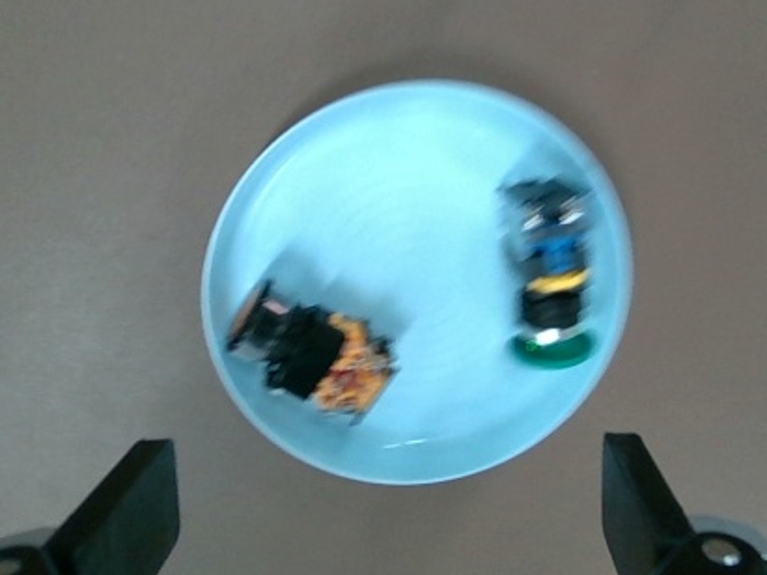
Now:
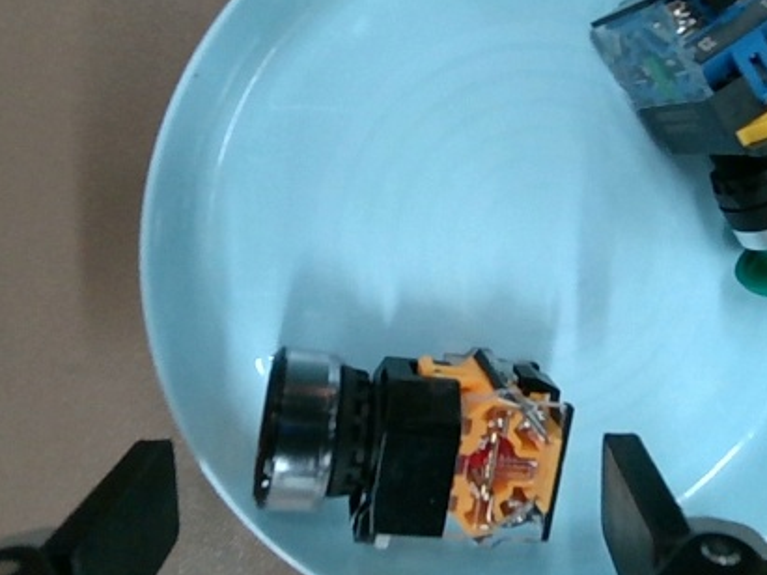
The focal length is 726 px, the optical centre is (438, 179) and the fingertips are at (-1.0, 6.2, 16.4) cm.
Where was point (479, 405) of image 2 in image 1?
[351, 349]
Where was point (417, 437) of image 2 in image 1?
[316, 352]
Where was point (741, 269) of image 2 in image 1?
[512, 341]
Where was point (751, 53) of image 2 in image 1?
[555, 248]
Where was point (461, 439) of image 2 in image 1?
[335, 362]
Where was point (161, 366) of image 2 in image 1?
[205, 268]
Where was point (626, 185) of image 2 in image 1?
[478, 272]
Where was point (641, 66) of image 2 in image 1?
[510, 219]
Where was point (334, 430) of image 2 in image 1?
[280, 332]
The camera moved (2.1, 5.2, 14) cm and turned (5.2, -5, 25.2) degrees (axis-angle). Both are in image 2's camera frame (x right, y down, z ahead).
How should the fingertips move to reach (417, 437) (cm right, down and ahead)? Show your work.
Match in image 1: (316, 352)
Lens distortion: small
Without the rotation = (316, 352) rotated by (-5.2, 5, -25.2) degrees = (477, 443)
Parallax in x = 477 - 417 = 60 px
Pixels from centre = 477 - 438 = 39 px
Depth = (focal length × move right - pixels from centre × move ahead) / parallax = (726 × 2.1 - 39 × 14) / 60 = (1524.6 - 546) / 60 = 978.6 / 60 = 16.3 cm
Right of the camera = (x - centre x) × depth / focal length = (417 - 438) × 16.3 / 726 = -0.5 cm
Down from the camera = (y - centre y) × depth / focal length = (437 - 179) × 16.3 / 726 = 5.8 cm
From the fingertips = (right, down, depth) - fingertips = (-0.5, 5.8, 16.3) - (-1.0, 6.2, 16.4) = (0.5, -0.4, -0.1) cm
If I closed now, would that point be between the fingertips? yes
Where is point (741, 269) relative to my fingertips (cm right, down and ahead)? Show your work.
Match in image 1: (512, 341)
Lens distortion: small
Without the rotation = (512, 341) rotated by (-5.2, 5, -25.2) degrees = (657, 350)
Parallax in x = 657 - 741 = -84 px
Pixels from centre = 657 - 438 = 219 px
Depth = (focal length × move right - pixels from centre × move ahead) / parallax = (726 × 2.1 - 219 × 14) / (-84) = (1524.6 - 3066) / (-84) = -1541.4 / (-84) = 18.4 cm
Right of the camera = (x - centre x) × depth / focal length = (741 - 438) × 18.4 / 726 = 7.7 cm
Down from the camera = (y - centre y) × depth / focal length = (269 - 179) × 18.4 / 726 = 2.3 cm
From the fingertips = (right, down, depth) - fingertips = (7.7, 2.3, 18.4) - (-1.0, 6.2, 16.4) = (8.7, -3.9, 2.0) cm
If I closed now, would that point be between the fingertips? no
